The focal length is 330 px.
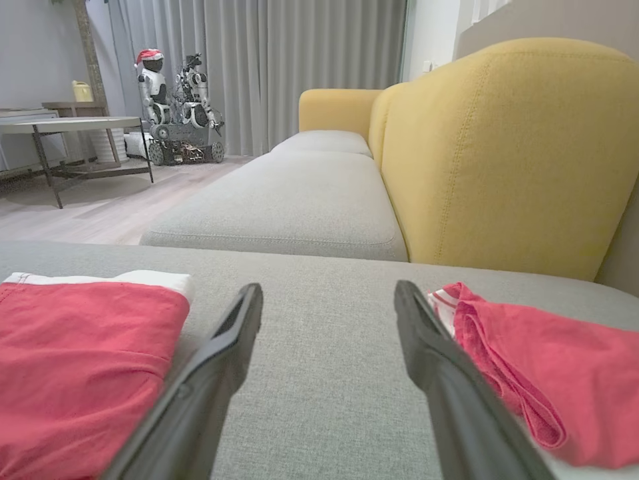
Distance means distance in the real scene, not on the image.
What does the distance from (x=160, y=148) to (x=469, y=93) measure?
320.5 centimetres

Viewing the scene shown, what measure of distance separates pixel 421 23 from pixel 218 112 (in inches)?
79.10

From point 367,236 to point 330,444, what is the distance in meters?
0.483

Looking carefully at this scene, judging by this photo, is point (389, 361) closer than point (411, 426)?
No

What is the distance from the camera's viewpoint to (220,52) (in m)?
3.512

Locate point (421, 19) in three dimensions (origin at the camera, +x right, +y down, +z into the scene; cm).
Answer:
(75.3, -162.3, 250.1)

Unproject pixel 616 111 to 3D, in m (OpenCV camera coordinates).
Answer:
(0.416, -0.181, 0.453)

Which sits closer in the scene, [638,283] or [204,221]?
[638,283]

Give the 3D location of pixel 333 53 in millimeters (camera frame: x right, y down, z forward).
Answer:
(145, -1876, 3438)

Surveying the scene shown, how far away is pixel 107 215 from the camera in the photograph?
179.4 cm

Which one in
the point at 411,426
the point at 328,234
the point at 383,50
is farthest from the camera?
the point at 383,50

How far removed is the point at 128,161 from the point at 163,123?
1.719ft

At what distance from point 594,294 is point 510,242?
14.5cm

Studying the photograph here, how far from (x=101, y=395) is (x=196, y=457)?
0.175 meters

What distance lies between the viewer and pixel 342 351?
0.268 m

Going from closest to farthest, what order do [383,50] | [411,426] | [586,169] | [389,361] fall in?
[411,426] < [389,361] < [586,169] < [383,50]

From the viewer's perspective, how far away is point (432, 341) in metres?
0.081

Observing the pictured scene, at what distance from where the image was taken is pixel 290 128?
12.198 ft

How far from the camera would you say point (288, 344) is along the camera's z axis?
27.5cm

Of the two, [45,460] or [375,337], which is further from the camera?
[375,337]

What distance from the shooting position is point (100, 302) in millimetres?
239

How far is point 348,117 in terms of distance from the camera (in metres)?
2.772

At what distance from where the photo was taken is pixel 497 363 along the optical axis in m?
0.217
